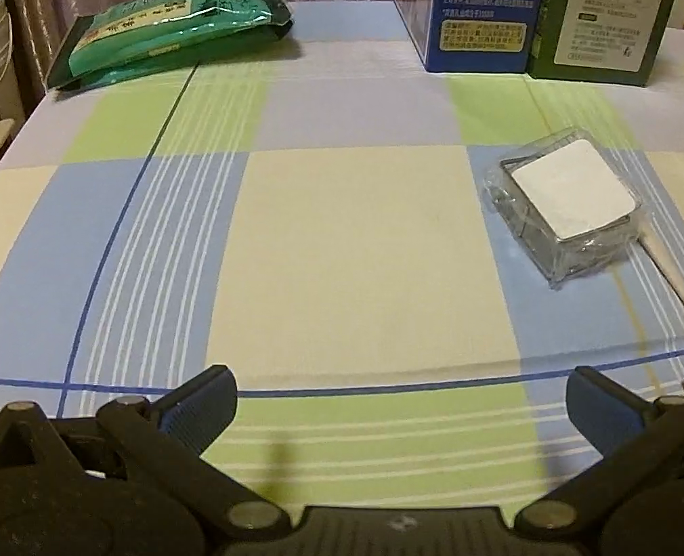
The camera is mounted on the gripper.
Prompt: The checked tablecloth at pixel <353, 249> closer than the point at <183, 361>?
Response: no

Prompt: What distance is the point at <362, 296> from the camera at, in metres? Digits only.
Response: 0.249

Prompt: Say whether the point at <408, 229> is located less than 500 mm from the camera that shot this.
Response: yes

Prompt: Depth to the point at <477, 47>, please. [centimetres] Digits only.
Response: 37.4

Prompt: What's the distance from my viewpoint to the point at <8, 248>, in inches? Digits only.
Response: 10.7

